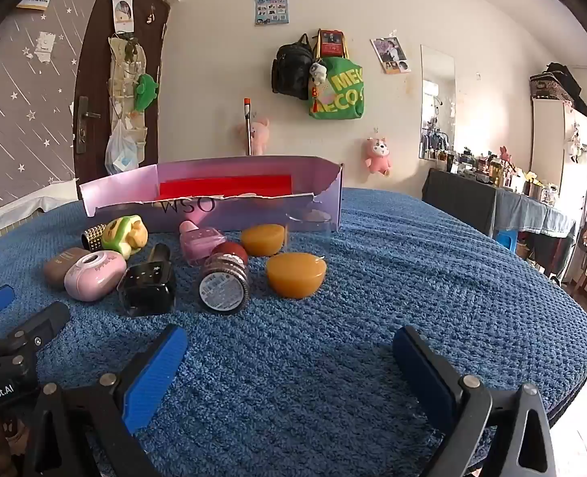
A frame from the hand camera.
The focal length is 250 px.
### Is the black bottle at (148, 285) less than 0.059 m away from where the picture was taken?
no

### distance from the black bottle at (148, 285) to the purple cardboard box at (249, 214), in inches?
5.4

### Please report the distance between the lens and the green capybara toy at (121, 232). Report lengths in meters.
0.179

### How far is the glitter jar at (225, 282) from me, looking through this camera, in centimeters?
12.6

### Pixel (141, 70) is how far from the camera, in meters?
0.962

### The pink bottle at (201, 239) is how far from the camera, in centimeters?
18.5

